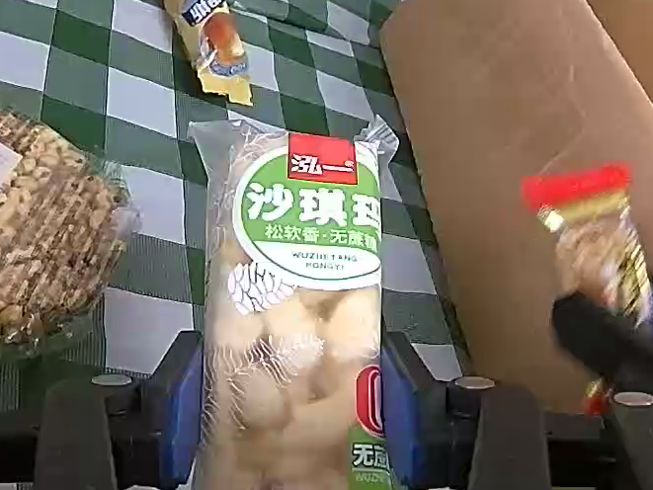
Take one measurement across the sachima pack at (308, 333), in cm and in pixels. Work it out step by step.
Physical span ≈ 3.7 cm
Edges: (204, 333), (381, 333)
Span in the image = 381 − 204 = 177 px
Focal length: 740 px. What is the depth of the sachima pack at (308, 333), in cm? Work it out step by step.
Distance from the camera = focal length × physical span / span in the image = 740 × 3.7 / 177 = 15.5 cm
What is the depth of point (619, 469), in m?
0.078
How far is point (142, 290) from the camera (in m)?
0.251
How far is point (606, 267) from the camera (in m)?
0.181
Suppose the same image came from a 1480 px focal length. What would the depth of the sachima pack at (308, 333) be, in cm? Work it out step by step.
Distance from the camera = focal length × physical span / span in the image = 1480 × 3.7 / 177 = 30.9 cm
